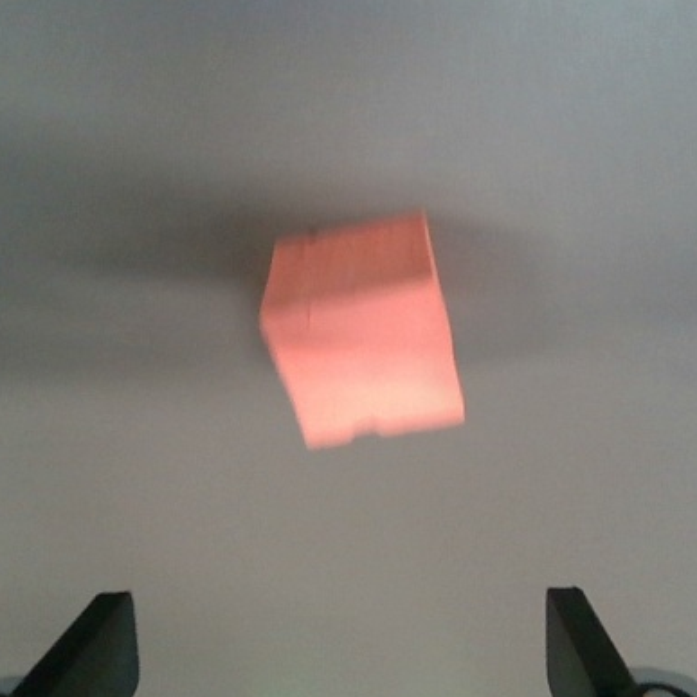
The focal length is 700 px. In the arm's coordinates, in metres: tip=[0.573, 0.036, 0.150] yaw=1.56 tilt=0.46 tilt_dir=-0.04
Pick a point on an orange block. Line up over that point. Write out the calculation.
Orange block: at (353, 316)
Going straight down, the gripper lands at: (358, 361)
Error right in the picture ≈ -0.001 m
Error up in the picture ≈ 0.019 m
Picture right, in the arm's axes = (cos(yaw), sin(yaw)) = (cos(1.56), sin(1.56)) = (0.011, 1.000)
Picture up, in the arm's axes = (-sin(yaw), cos(yaw)) = (-1.000, 0.011)
Move = error right * picture right + error up * picture up = -0.001 * (0.011, 1.000) + 0.019 * (-1.000, 0.011) = (-0.019, -0.001) m
Target = tip + move = (0.573, 0.036) + (-0.019, -0.001) = (0.554, 0.035) m
Length of the move = sqrt((-0.019)^2 + (-0.001)^2) = 0.019 m
Lined up to begin with (within 0.02 m)? 0.019 < 0.02, so yes
